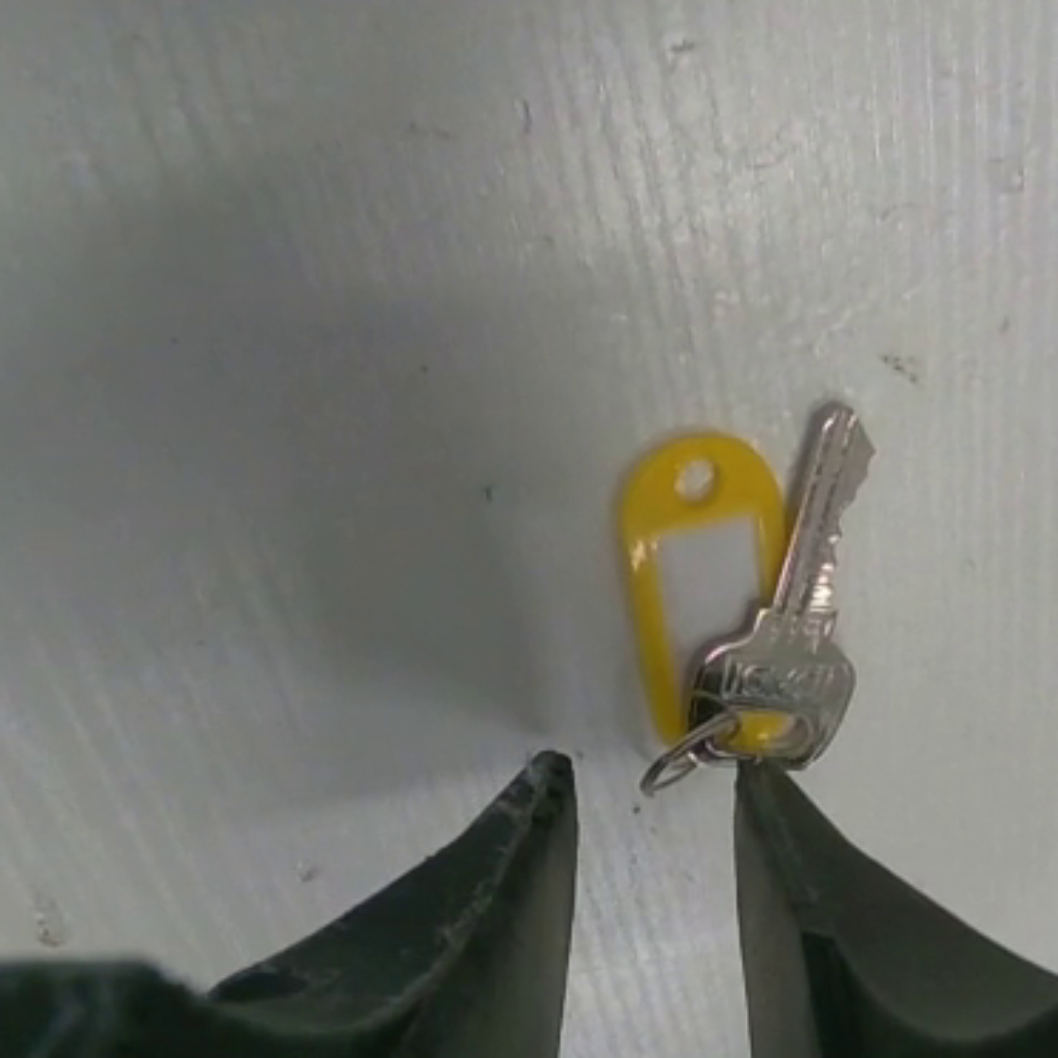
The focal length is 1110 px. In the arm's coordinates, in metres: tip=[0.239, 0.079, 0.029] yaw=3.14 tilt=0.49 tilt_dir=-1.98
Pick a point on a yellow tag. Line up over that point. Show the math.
Yellow tag: pixel (703, 479)
Where the gripper would land: (639, 737)
Error right in the image ≈ 0.009 m
Error up in the image ≈ 0.038 m
Image right, in the arm's axes = (cos(yaw), sin(yaw)) = (cos(3.14), sin(3.14)) = (-1.000, 0.002)
Image up, in the arm's axes = (-sin(yaw), cos(yaw)) = (-0.002, -1.000)
Move = error right × image right + error up × image up = 0.009 × (-1.000, 0.002) + 0.038 × (-0.002, -1.000) = (-0.009, -0.038) m
Target = tip + move = (0.239, 0.079) + (-0.009, -0.038) = (0.230, 0.041) m
Length of the move = √((-0.009)² + (-0.038)²) = 0.039 m
Lined up before the move (within 0.02 m)? 0.039 ≥ 0.02, so no
